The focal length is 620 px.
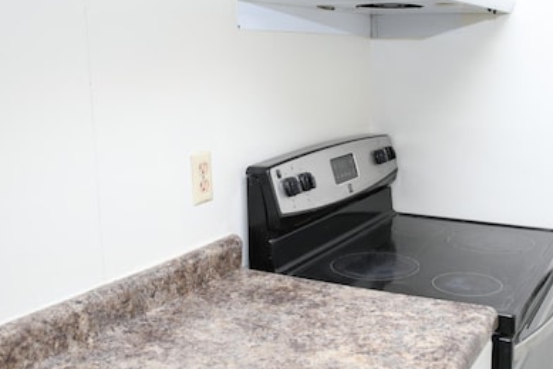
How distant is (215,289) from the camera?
1282 mm

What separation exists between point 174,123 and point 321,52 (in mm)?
615

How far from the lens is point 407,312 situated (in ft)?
3.67

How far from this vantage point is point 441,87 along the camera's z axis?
5.93 ft

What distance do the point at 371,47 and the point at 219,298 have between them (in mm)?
1022

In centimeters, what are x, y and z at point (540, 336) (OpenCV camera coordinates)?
(53, 30, 122)

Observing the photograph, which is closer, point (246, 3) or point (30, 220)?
point (30, 220)

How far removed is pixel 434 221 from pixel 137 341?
1.08m

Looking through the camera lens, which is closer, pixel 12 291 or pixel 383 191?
pixel 12 291

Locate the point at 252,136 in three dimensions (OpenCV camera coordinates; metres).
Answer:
(-0.05, -0.11, 1.44)

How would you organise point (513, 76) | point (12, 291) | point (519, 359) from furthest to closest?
point (513, 76) > point (519, 359) > point (12, 291)

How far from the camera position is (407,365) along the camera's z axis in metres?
0.92

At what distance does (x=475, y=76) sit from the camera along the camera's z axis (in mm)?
1752

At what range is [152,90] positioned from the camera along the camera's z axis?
1166mm

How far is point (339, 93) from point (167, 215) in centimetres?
74

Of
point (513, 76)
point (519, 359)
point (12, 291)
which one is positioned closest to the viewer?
point (12, 291)

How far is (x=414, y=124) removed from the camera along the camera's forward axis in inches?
73.7

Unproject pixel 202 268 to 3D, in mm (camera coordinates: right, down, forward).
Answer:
(-149, 170, 1283)

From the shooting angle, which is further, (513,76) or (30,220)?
(513,76)

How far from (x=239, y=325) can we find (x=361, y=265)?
448 mm

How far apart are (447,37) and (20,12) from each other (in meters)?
1.22

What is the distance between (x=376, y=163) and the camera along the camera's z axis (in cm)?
177

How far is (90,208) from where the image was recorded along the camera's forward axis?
3.51ft
